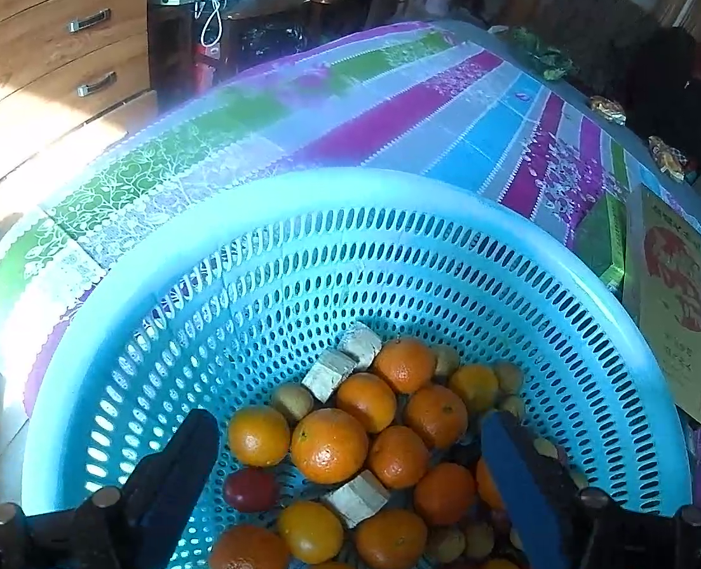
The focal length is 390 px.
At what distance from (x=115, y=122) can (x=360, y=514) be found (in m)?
1.077

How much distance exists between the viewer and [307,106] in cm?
44.6

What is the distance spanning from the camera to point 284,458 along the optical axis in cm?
21.0

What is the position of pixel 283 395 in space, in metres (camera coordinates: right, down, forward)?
(-0.040, 0.065, 0.220)

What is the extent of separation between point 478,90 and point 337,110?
0.347m

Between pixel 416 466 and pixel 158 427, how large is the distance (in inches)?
5.58

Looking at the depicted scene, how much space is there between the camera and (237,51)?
1.010 m

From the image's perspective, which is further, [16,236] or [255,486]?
[16,236]

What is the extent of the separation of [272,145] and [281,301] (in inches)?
8.70

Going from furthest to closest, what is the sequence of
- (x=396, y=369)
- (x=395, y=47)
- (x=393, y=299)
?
(x=395, y=47) → (x=393, y=299) → (x=396, y=369)

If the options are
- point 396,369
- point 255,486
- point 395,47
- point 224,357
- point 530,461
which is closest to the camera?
point 530,461

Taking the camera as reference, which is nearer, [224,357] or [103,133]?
[224,357]

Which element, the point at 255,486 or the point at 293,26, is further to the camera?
the point at 293,26

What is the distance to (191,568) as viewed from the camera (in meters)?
0.149

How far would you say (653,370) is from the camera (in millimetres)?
200

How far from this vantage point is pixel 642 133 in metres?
1.212

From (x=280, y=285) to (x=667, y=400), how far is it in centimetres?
26.7

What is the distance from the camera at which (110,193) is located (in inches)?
11.47

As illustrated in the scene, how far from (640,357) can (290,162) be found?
13.86 inches

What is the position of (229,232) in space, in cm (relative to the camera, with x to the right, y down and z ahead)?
(-5.7, -2.5, 17.7)

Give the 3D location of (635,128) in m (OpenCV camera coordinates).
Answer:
(1.195, -0.688, 1.221)

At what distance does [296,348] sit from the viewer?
0.248 metres

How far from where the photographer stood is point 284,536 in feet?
0.548
